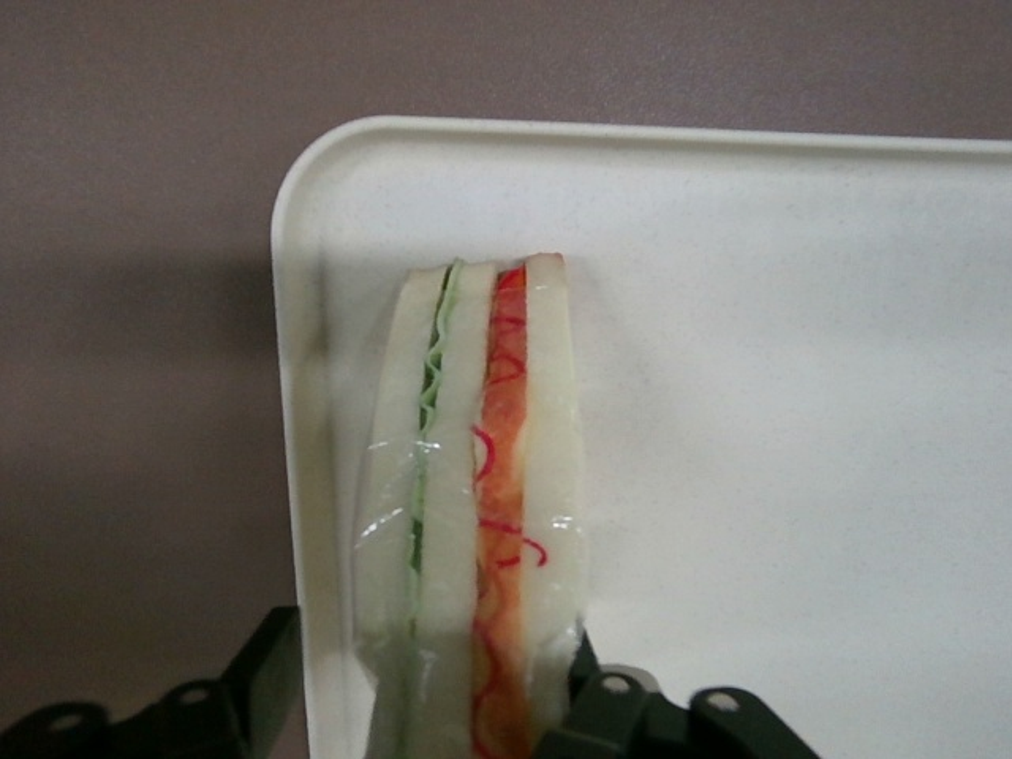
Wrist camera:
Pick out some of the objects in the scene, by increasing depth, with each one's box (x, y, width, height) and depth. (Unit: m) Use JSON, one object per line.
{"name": "wrapped sandwich", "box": [354, 255, 233, 504], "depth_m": 0.122}
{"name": "white tray", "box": [272, 119, 740, 640], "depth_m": 0.198}

